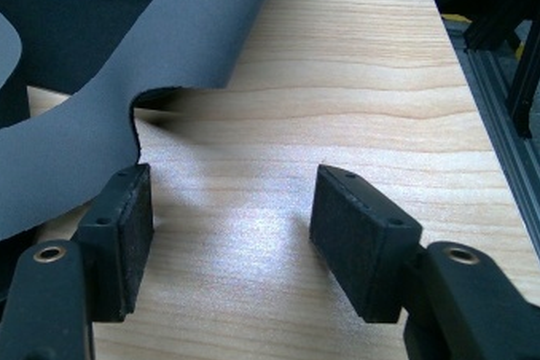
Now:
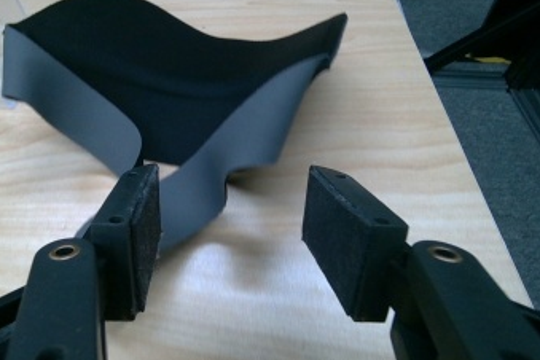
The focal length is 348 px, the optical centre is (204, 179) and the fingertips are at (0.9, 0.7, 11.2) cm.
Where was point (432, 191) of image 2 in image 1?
[435, 150]
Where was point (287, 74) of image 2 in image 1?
out of view
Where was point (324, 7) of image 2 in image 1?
out of view
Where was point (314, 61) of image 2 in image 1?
out of view
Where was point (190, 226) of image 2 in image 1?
[91, 187]
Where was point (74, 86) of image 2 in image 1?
out of view
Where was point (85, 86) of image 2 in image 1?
out of view
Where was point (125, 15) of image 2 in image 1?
out of view
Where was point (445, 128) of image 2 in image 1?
[452, 67]
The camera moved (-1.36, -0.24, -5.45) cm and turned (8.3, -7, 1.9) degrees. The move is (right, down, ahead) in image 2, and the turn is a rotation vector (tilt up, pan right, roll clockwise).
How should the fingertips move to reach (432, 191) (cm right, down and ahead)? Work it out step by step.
Same point in image 1: (435, 150)
Lens distortion: small
Without the rotation = (435, 150) rotated by (-8.3, 7, -1.9) degrees = (501, 191)
Parallax in x = 501 - 432 = 69 px
Pixels from centre = 501 - 204 = 297 px
Depth = (focal length * move right - pixels from centre * move ahead) / parallax = (348 * (-1.36) - 297 * (-5.45)) / 69 = (-473.28 - (-1618.65)) / 69 = 1145.37 / 69 = 16.6 cm
Right of the camera = (x - centre x) * depth / focal length = (432 - 204) * 16.6 / 348 = 10.9 cm
Down from the camera = (y - centre y) * depth / focal length = (191 - 179) * 16.6 / 348 = 0.6 cm
Offset = (right, down, depth) - fingertips = (10.9, 0.6, 16.6) - (0.9, 0.7, 11.2) = (10.0, -0.1, 5.4) cm
Between the fingers? no
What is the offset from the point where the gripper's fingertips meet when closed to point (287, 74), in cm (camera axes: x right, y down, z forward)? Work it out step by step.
Same point in image 1: out of view, so can't triangulate
Estimated depth ≈ 12.5 cm
Right of the camera = (x - centre x) * depth / focal length = (287 - 204) * 12.5 / 348 = 3.0 cm
Down from the camera = (y - centre y) * depth / focal length = (74 - 179) * 12.5 / 348 = -3.8 cm
Offset = (right, down, depth) - fingertips = (3.0, -3.8, 12.5) - (0.9, 0.7, 11.2) = (2.1, -4.5, 1.3) cm
Between the fingers? no
